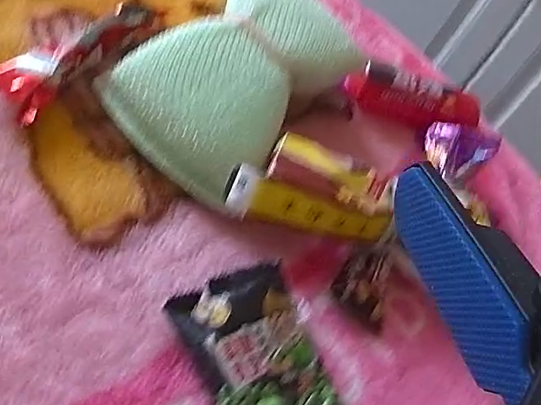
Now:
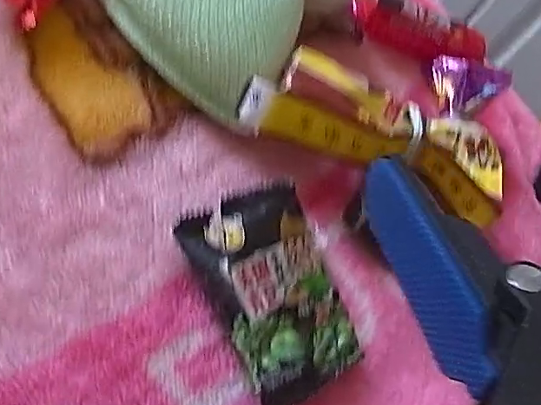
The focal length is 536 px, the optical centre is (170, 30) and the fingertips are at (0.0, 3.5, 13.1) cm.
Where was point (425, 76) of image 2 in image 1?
[418, 144]
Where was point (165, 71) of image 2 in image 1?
[157, 161]
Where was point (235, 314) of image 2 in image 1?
[221, 383]
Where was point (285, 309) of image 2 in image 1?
[269, 377]
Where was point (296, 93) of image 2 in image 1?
[279, 179]
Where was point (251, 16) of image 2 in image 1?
[237, 105]
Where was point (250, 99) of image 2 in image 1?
[237, 185]
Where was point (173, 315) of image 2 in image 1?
[164, 383]
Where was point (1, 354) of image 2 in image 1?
out of view
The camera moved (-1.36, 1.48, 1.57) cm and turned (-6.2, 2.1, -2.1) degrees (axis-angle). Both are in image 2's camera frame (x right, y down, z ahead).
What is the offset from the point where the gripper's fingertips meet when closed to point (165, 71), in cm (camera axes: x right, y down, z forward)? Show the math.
Match in image 1: (157, 161)
Lens distortion: small
With the camera's turn undone = (157, 161) rotated by (6.2, -2.1, 2.1) degrees = (134, 100)
Shift in x = 134 - 165 = -31 px
Pixels from centre = 134 - 170 = -36 px
Depth = (focal length · move right - pixels from centre · move ahead) / shift = (536 · (-1.36) - (-36) · 1.57) / (-31) = (-728.96 - (-56.52)) / (-31) = -672.44 / (-31) = 21.7 cm
Right of the camera = (x - centre x) · depth / focal length = (165 - 170) · 21.7 / 536 = -0.2 cm
Down from the camera = (y - centre y) · depth / focal length = (71 - 30) · 21.7 / 536 = 1.7 cm
Offset = (right, down, depth) - fingertips = (-0.2, 1.7, 21.7) - (0.0, 3.5, 13.1) = (-0.2, -1.8, 8.6) cm
Would closing now pinch that exact spot? no
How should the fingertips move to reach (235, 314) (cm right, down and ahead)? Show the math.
Match in image 1: (221, 383)
Lens distortion: noticeable, but triangulation still works here
With the camera's turn undone = (221, 383) rotated by (6.2, -2.1, 2.1) degrees = (188, 306)
Shift in x = 188 - 235 = -47 px
Pixels from centre = 188 - 170 = 18 px
Depth = (focal length · move right - pixels from centre · move ahead) / shift = (536 · (-1.36) - 18 · 1.57) / (-47) = (-728.96 - 28.26) / (-47) = -757.22 / (-47) = 16.1 cm
Right of the camera ≈ 2.2 cm
Down from the camera ≈ 9.5 cm
Offset = (right, down, depth) - fingertips = (2.2, 9.5, 16.1) - (0.0, 3.5, 13.1) = (2.2, 6.0, 3.0) cm
Would closing now pinch that exact spot? no
